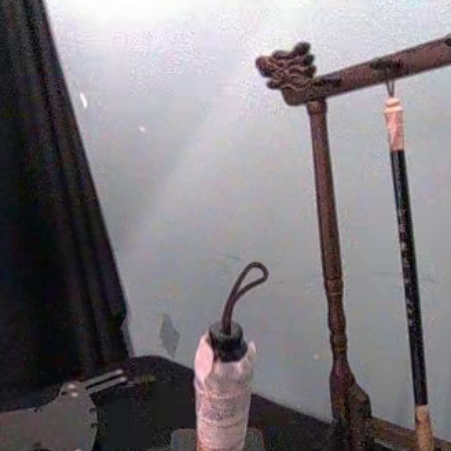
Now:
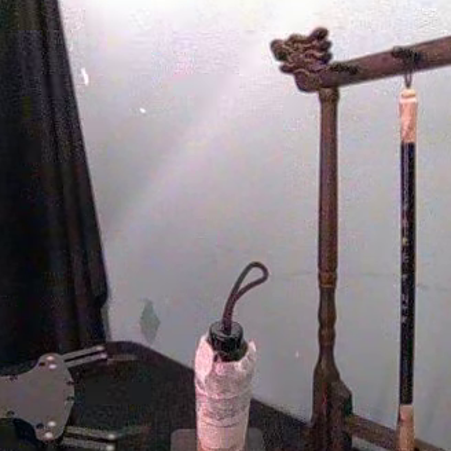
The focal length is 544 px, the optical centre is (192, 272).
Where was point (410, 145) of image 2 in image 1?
[399, 151]
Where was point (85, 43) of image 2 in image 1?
[80, 69]
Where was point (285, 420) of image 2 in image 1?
[312, 427]
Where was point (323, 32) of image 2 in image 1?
[305, 46]
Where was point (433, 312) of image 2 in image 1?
[445, 308]
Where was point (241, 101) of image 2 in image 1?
[236, 114]
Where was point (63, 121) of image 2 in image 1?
[66, 147]
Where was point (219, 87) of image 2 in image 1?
[213, 102]
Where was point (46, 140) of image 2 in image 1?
[51, 168]
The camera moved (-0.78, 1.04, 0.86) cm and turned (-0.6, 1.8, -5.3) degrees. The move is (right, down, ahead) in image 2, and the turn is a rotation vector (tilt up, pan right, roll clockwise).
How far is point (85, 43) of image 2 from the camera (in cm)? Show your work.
Same point in image 1: (80, 69)
Lens distortion: small
With the camera's turn undone = (80, 69) rotated by (0.6, -1.8, 5.3) degrees = (81, 51)
Disparity in y = 51 - 43 = 8 px, too small to triangulate
Depth ≈ 88.5 cm
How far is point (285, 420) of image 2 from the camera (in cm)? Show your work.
Same point in image 1: (312, 427)
Lens distortion: small
With the camera's turn undone = (312, 427) rotated by (0.6, -1.8, 5.3) degrees = (279, 429)
Disparity in y = 429 - 420 = 9 px, too small to triangulate
Depth ≈ 60.7 cm
